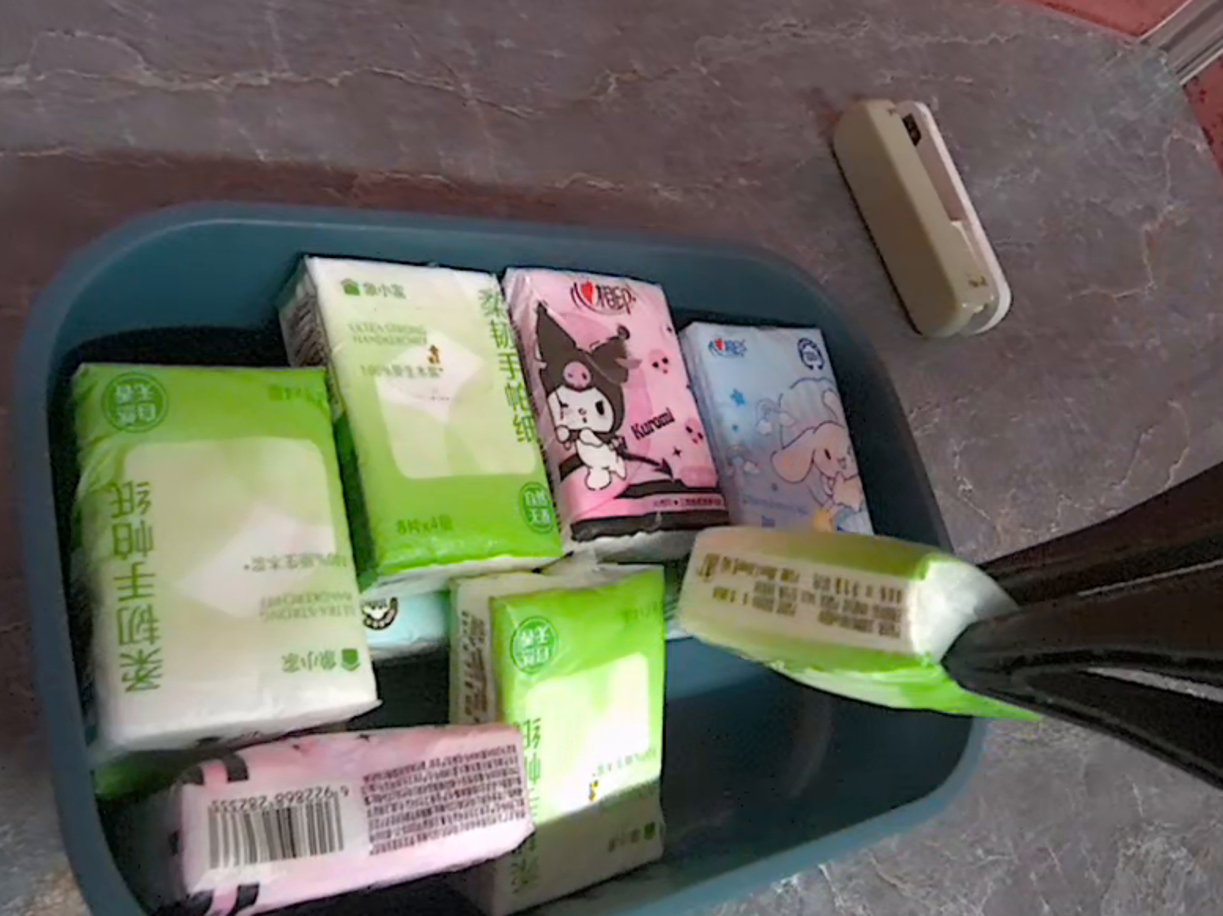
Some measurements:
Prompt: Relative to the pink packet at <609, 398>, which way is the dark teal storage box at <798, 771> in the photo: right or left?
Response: right

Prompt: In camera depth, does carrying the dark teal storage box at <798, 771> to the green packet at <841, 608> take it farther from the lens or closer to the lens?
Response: closer

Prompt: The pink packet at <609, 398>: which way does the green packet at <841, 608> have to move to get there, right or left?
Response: left

